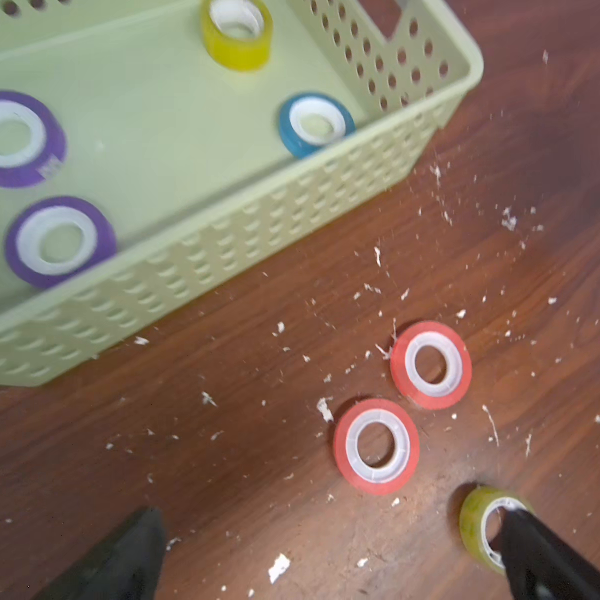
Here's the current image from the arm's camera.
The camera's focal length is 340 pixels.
Operator: Report the yellow roll at (x=242, y=55)'s offset above or below the gripper's aim line in the end effector's frame.
Robot: up: 13.8 cm
Operator: alignment move for the blue roll at (x=305, y=105)?
Robot: left: 2.1 cm and up: 10.8 cm
Operator: wrist view, fingers at the purple tape roll at (x=19, y=169), up or down?
Robot: up
Operator: Can you tell how far the blue roll at (x=305, y=105) is from the camera?
Robot: about 24.9 cm
